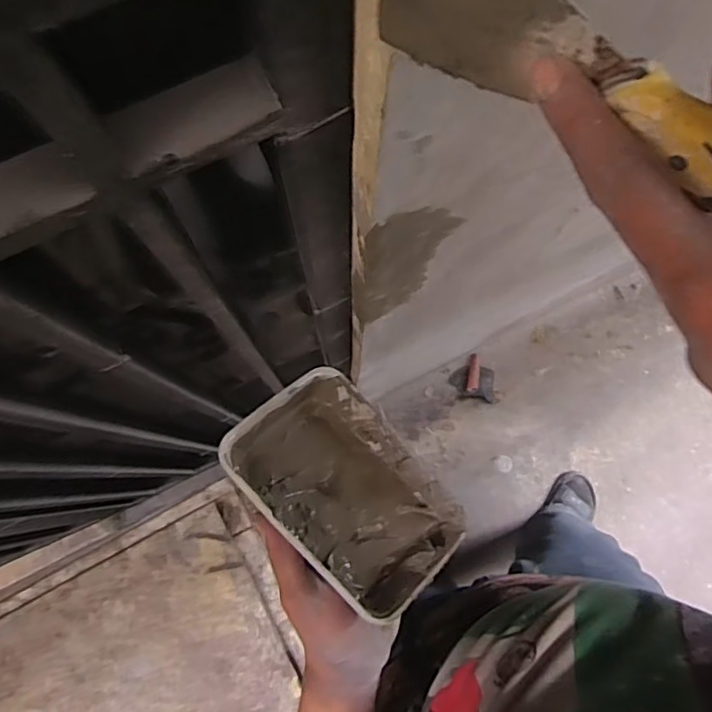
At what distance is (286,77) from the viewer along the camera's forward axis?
0.878 ft

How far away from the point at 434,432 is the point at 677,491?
0.704m

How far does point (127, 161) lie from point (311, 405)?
0.249 m

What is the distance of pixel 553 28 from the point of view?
0.188 metres

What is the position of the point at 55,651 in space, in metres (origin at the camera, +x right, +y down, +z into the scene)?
(-0.368, 0.362, 0.720)

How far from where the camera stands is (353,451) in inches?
18.66

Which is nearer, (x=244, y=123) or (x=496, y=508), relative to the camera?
(x=244, y=123)

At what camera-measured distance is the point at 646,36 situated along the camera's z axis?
330 mm

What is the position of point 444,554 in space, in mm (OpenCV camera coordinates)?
(65, 147, 433)

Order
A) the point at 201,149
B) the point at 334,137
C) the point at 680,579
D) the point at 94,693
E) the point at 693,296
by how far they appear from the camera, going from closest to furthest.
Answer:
the point at 693,296
the point at 201,149
the point at 334,137
the point at 94,693
the point at 680,579

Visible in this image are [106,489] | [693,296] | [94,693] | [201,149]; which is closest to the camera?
[693,296]

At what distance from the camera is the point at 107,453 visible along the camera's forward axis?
2.673 feet

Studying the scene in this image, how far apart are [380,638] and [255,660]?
1.098 ft

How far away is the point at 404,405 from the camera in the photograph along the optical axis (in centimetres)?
157.5

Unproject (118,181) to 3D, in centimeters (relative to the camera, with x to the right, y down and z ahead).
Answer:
(-11.2, -8.2, 27.7)

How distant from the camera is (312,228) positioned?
1.370 ft

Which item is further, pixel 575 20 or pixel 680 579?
pixel 680 579

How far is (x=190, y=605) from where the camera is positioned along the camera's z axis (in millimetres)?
723

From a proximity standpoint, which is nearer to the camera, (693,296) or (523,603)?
(693,296)

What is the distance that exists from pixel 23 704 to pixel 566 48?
0.870 m

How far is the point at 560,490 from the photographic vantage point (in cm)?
153.0

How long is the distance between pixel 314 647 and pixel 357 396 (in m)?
0.185

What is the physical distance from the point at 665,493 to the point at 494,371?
58.4 centimetres
